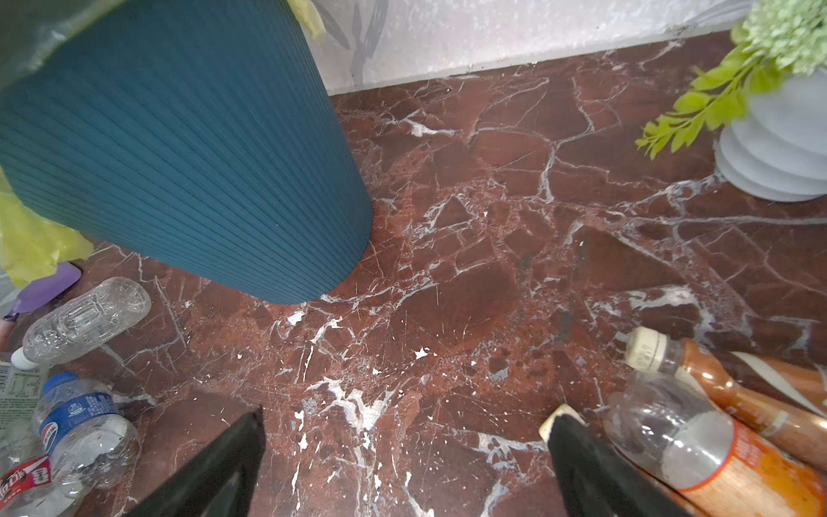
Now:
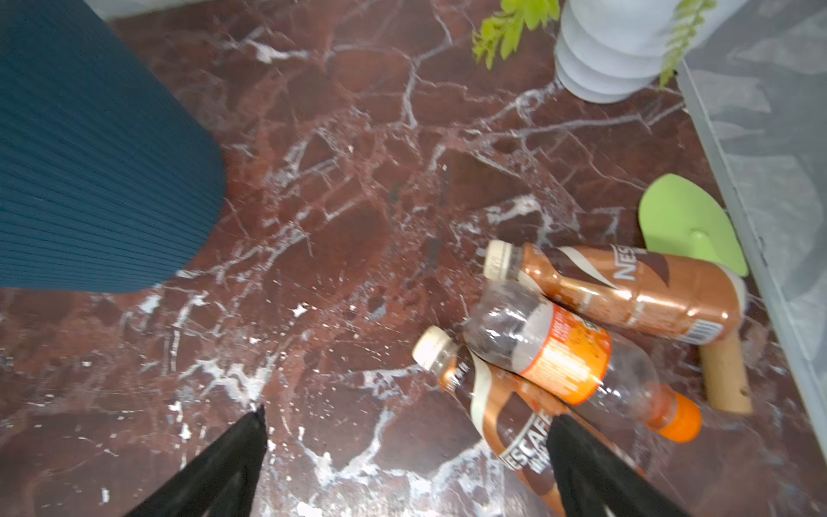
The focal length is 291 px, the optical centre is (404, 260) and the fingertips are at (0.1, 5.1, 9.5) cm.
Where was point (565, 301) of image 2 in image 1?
[742, 417]
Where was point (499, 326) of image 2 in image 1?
[656, 425]
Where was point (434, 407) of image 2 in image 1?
[555, 497]
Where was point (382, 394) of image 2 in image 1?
[497, 464]
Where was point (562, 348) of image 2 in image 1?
[750, 475]
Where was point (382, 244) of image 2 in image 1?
[509, 306]
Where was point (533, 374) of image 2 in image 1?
[703, 495]
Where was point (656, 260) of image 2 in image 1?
out of view
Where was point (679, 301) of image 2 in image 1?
out of view
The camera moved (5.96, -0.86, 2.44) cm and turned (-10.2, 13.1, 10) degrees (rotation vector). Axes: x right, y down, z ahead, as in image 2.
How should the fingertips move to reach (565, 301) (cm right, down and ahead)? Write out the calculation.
In image 1: (742, 417)
Lens distortion: small
Without the rotation = (742, 417) rotated by (10.2, -13.1, -10) degrees = (617, 292)
Disparity in x = 617 - 565 = 52 px
Pixels from centre = 617 - 404 = 213 px
Depth = (focal length · move right - pixels from centre · move ahead) / disparity = (291 · 5.96 - 213 · 2.44) / 52 = (1734.36 - 519.72) / 52 = 1214.64 / 52 = 23.4 cm
Right of the camera ≈ 13.1 cm
Down from the camera ≈ 3.1 cm
From the fingertips = (right, down, depth) - fingertips = (13.1, 3.1, 23.4) - (0.1, 5.1, 9.5) = (13.0, -2.0, 13.9) cm
Between the fingers? no
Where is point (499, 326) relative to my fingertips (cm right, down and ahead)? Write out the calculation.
In image 1: (656, 425)
Lens distortion: small
Without the rotation = (656, 425) rotated by (10.2, -13.1, -10) degrees = (562, 313)
Disparity in x = 562 - 499 = 63 px
Pixels from centre = 562 - 404 = 158 px
Depth = (focal length · move right - pixels from centre · move ahead) / disparity = (291 · 5.96 - 158 · 2.44) / 63 = (1734.36 - 385.52) / 63 = 1348.84 / 63 = 21.4 cm
Right of the camera ≈ 7.0 cm
Down from the camera ≈ 4.5 cm
From the fingertips = (right, down, depth) - fingertips = (7.0, 4.5, 21.4) - (0.1, 5.1, 9.5) = (6.9, -0.6, 11.9) cm
Between the fingers? no
